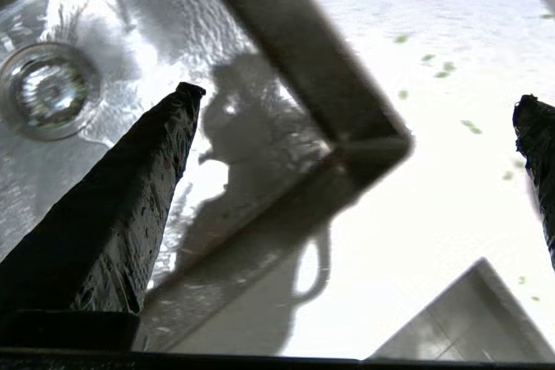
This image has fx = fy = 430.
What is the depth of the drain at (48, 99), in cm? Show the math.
Actual size ~ 11.5 cm
Edge pixels: (48, 43), (48, 139)
Size in the image = 139 - 43 = 96 px
Depth = focal length * actual size / size in the image = 430 * 11.5 / 96 = 51.5 cm
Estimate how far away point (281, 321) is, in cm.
32.0
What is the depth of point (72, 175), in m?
0.50
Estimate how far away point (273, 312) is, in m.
0.32
